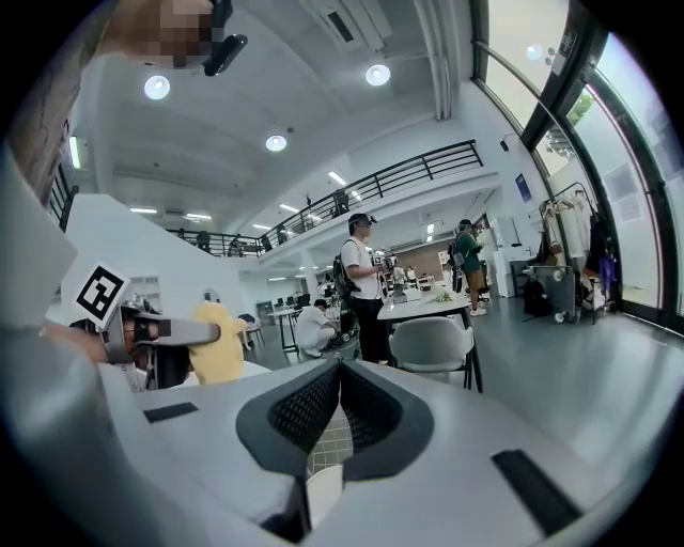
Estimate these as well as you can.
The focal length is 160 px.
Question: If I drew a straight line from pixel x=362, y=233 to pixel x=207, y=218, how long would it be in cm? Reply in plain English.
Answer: It comes to 814 centimetres.

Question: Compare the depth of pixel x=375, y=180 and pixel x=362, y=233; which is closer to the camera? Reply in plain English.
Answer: Pixel x=362, y=233 is closer to the camera.

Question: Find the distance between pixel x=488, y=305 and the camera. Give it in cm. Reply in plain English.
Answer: I'd say 262 centimetres.

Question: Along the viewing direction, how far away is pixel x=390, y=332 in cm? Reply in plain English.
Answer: 107 centimetres, roughly.

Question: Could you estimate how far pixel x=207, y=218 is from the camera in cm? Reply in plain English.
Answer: Roughly 596 centimetres from the viewpoint.

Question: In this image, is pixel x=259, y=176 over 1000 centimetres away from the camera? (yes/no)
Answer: no

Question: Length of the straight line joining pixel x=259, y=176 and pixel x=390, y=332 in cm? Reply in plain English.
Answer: Just about 670 centimetres.

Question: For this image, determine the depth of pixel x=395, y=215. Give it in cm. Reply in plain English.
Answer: Approximately 365 centimetres.

